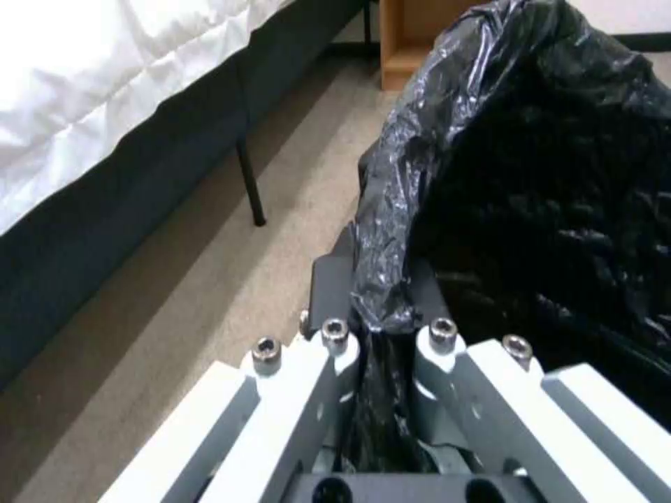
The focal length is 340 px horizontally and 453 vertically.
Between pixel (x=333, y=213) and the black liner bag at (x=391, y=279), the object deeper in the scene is pixel (x=333, y=213).
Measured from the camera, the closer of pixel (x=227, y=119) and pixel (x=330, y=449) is pixel (x=330, y=449).
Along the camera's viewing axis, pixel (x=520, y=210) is 191 mm out.
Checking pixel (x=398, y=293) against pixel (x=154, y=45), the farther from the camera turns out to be pixel (x=154, y=45).
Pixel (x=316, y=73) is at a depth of 1504 mm.
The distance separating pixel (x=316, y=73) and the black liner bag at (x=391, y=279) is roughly 1526 mm.
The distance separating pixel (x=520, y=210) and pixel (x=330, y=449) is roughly 155 mm.
